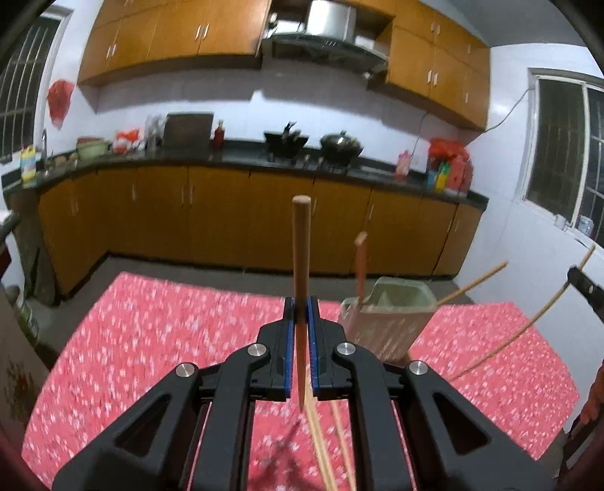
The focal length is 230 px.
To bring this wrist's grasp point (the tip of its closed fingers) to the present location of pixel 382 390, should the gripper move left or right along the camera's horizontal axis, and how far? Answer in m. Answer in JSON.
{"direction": "right", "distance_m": 0.024}

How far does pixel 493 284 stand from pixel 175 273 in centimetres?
247.5

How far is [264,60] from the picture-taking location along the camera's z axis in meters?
1.404

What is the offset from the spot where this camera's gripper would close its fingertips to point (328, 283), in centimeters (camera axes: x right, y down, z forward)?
(19.4, 23.4, 151.1)

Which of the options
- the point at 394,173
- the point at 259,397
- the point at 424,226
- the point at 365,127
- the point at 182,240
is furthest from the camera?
the point at 394,173

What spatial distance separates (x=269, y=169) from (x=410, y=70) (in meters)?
1.304

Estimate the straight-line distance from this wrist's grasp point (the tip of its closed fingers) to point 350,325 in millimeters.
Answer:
180

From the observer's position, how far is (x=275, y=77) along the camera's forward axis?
1485 mm

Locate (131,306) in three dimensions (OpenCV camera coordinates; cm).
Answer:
(-32.7, 11.8, 35.1)

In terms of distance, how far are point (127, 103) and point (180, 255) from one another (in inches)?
59.80

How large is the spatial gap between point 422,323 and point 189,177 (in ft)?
4.456

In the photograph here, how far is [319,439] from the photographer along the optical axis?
0.221 meters

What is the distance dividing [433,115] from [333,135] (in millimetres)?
1168

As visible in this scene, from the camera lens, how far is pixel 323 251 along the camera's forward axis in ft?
5.153

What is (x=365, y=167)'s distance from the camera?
1.848 metres

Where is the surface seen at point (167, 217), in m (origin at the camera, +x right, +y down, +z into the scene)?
(-0.860, -0.178, 1.319)

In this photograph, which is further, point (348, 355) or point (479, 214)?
point (479, 214)

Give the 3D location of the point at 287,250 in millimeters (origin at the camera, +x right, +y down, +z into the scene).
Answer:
(-94, 34, 1533)

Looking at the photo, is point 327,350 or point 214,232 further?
point 214,232

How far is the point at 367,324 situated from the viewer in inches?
11.04

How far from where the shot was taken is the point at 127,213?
1253 mm

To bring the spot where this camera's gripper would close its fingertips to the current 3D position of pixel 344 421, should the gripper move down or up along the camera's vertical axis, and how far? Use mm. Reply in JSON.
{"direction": "down", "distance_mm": 207}

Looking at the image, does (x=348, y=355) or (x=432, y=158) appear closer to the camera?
(x=348, y=355)

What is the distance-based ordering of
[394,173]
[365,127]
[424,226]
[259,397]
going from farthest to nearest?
[394,173] > [365,127] > [424,226] > [259,397]

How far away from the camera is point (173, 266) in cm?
149.5

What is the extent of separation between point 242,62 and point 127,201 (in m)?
1.262

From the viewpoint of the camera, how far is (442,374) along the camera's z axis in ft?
1.067
